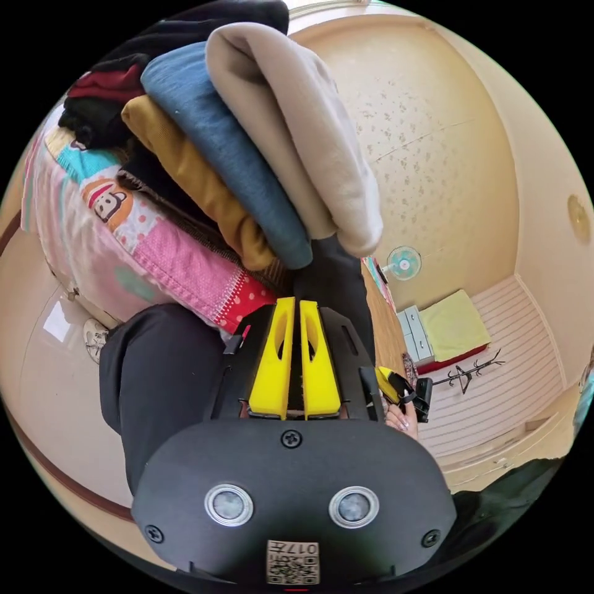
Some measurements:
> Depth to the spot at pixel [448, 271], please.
79.5 inches.
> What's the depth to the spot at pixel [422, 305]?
99.8 inches.
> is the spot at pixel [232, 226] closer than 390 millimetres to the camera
Yes.
